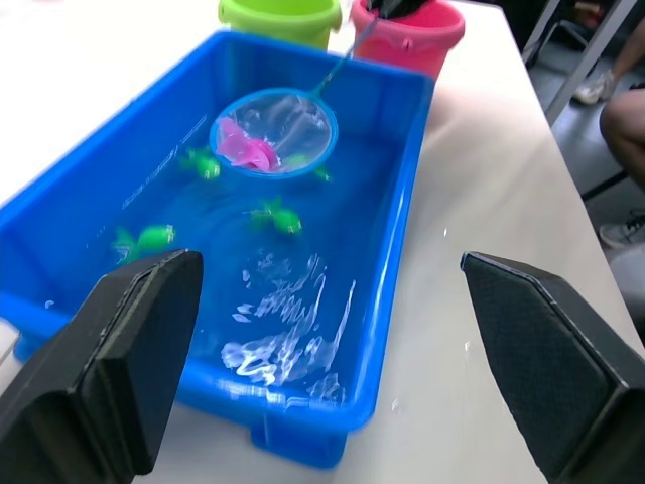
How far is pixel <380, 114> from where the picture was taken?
31.8 centimeters
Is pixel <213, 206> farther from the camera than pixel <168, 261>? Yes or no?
yes
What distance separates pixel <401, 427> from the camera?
21.4 centimeters
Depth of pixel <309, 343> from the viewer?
21.9 centimeters
